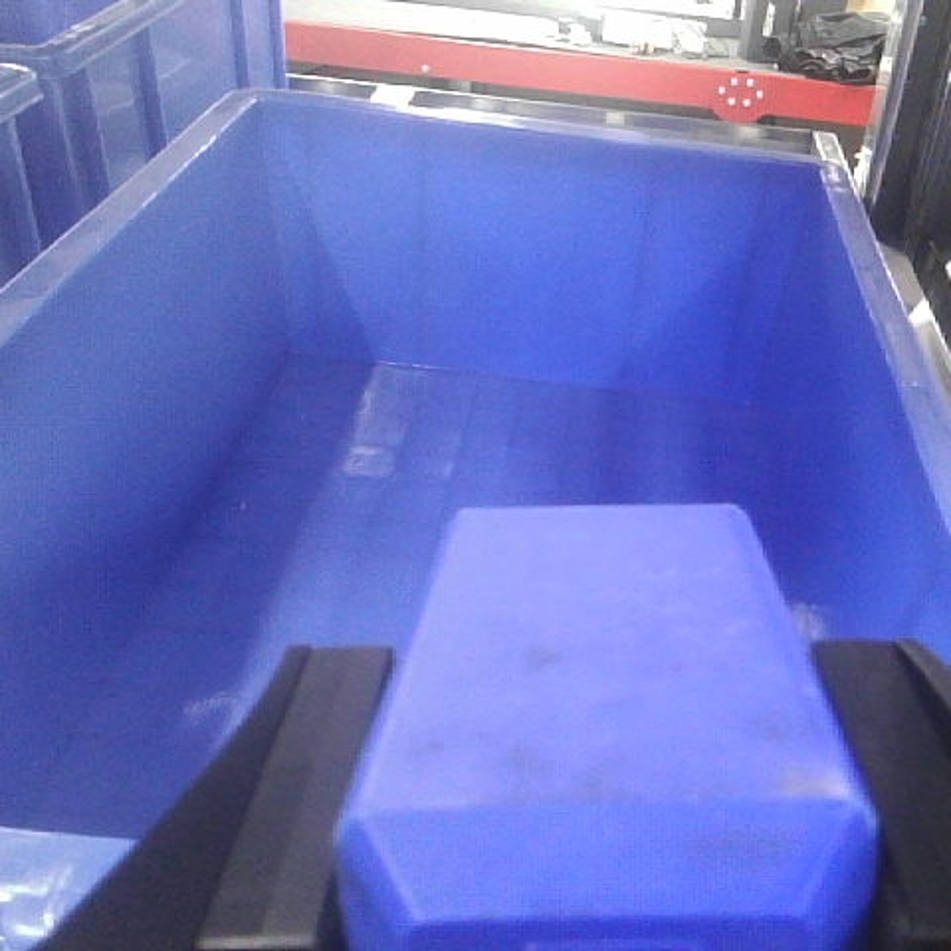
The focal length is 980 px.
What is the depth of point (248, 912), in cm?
7.0
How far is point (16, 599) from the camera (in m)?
0.36
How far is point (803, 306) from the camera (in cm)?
55.6
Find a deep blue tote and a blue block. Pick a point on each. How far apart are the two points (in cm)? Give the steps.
Deep blue tote: at (920, 397), depth ≈ 37.7 cm
Blue block: at (603, 734), depth ≈ 8.0 cm
Difference in the image plane ≈ 12.9 cm
Depth difference = 37.7 - 8.0 = 29.7 cm
Distance = √(difference in the image plane² + depth difference²) = √(12.9² + 29.7²) = 32.4 cm
